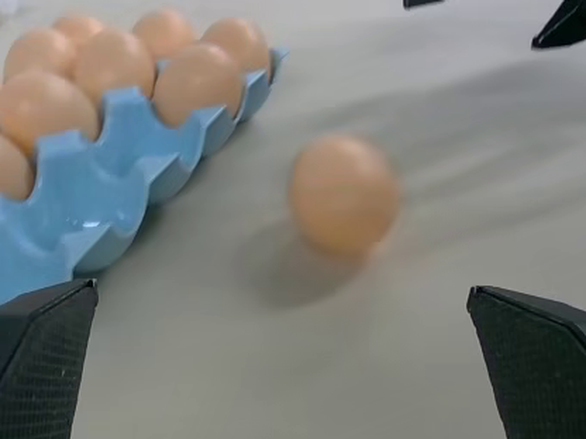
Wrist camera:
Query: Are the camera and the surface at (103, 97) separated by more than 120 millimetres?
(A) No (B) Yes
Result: B
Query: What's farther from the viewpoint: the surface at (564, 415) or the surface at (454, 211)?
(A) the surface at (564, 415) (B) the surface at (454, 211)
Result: B
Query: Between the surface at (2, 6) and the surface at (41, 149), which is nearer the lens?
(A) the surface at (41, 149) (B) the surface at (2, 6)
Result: A
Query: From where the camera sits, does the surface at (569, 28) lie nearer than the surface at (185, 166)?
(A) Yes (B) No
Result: B
